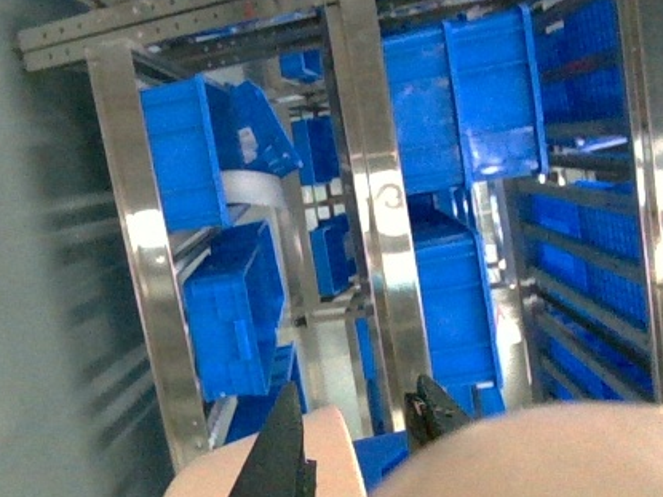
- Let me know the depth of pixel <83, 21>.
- About 1.49 m
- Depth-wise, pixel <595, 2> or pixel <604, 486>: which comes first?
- Pixel <604, 486>
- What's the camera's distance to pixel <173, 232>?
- About 1.48 m
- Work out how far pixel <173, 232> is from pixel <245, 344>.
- About 0.33 m
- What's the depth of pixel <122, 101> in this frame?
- About 1.40 m
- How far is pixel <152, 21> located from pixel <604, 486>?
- About 1.58 m
